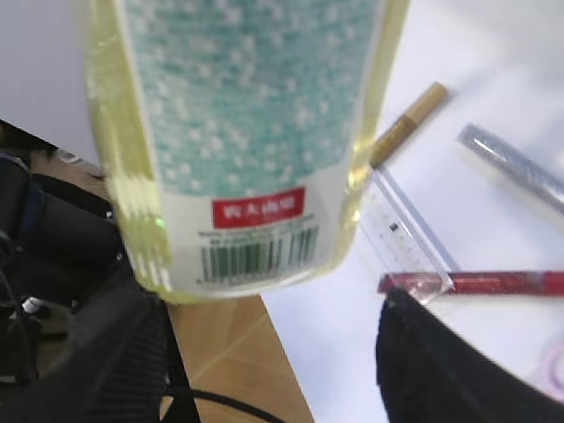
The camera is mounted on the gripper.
Estimate depth: the ruler seen at [405, 236]. I need it in inches. Number only.
13.5

What's the length of the vector from the spot at [517, 255] to the ruler seen at [405, 236] (inches)? Number only.
2.9

Estimate how far from the lens the spot at [517, 255] is. I need it in inches. Number only.
11.3

the depth at the spot at [431, 304] (inches)? Number only.
12.2

In terms of distance from the camera, does the spot at [493, 114] exceed the spot at [145, 304]? (Y/N)
Y

